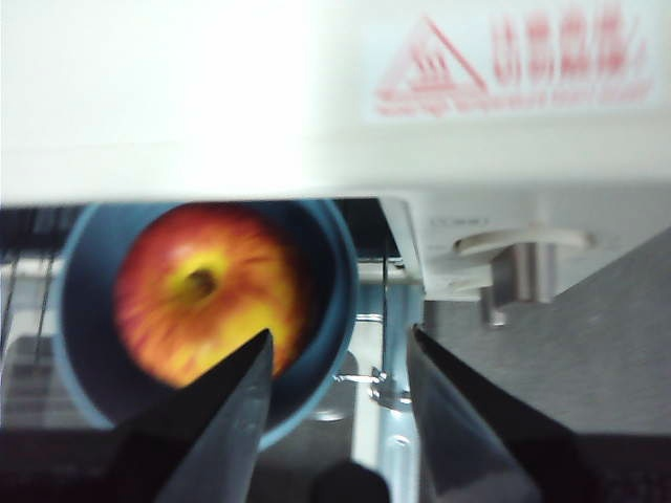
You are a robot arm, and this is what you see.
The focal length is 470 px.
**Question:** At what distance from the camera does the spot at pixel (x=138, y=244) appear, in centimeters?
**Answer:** around 16.8 cm

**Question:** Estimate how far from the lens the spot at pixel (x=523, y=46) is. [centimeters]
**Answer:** around 8.8 cm

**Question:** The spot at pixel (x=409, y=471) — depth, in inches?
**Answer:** around 9.1 in

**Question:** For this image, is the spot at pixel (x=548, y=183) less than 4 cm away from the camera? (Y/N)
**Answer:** N

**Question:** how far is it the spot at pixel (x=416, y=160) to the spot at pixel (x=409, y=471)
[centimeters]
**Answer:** around 19.0 cm

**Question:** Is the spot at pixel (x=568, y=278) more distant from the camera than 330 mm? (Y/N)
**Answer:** N

